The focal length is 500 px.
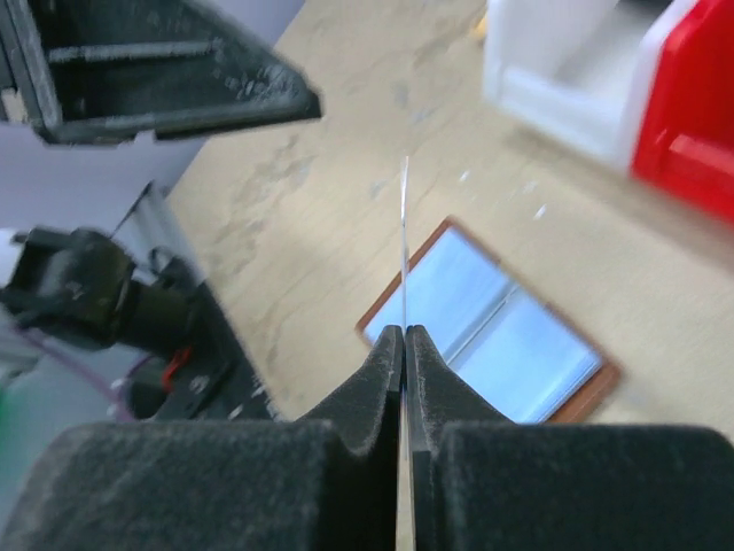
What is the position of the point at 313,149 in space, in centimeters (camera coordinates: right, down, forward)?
(-5.0, -12.2, 49.2)

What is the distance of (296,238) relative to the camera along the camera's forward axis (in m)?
0.457

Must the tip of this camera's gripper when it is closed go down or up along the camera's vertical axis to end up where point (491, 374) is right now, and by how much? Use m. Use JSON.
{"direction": "down", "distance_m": 0.039}

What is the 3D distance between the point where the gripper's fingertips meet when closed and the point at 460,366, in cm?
15.5

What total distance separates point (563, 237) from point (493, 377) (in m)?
0.092

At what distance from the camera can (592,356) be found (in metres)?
0.243

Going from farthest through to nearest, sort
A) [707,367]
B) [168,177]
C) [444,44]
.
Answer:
[168,177], [444,44], [707,367]

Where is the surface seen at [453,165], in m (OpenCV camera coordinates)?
(0.064, -0.080, 0.363)

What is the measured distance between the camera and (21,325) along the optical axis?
39.1cm

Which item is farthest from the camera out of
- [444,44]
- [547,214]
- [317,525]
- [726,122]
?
[444,44]

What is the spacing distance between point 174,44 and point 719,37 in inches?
8.59

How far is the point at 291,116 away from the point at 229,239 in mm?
368

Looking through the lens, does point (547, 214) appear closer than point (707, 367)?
No

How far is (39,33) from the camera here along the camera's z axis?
0.162 metres

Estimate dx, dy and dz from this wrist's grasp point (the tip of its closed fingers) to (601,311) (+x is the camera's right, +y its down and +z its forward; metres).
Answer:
(0.113, 0.001, 0.105)

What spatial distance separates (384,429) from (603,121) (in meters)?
0.236

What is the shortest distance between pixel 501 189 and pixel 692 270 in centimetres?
13.0

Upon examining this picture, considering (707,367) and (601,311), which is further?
(601,311)

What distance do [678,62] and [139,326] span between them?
43.3 centimetres

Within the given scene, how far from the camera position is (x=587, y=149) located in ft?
0.866

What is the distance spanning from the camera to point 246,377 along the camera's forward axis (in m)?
0.424

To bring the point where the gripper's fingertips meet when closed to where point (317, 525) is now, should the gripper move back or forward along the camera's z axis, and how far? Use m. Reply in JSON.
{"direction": "back", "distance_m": 0.116}

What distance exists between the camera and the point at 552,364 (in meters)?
0.257

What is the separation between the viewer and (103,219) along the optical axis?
0.705 metres

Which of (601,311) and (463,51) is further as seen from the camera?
(463,51)

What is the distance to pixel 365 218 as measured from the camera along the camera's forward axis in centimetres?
40.5

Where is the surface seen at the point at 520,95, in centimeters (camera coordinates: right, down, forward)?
(9.4, -10.9, 29.8)
